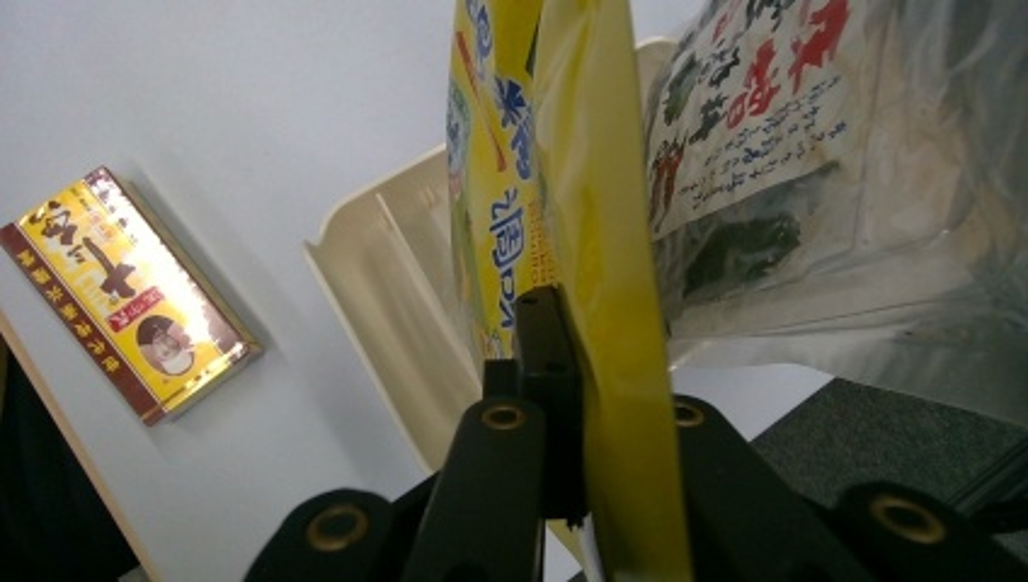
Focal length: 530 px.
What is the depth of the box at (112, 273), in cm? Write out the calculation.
Physical size ≈ 12.0 cm
Edge pixels: (52, 200), (208, 392)
Size in pixels = √((208 − 52)² + (392 − 200)²) = 247 px
Depth = focal length × physical size / size in pixels = 530 × 12.0 / 247 = 25.7 cm
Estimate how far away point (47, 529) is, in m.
0.34
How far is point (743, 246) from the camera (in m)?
0.14
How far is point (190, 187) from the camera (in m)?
0.29
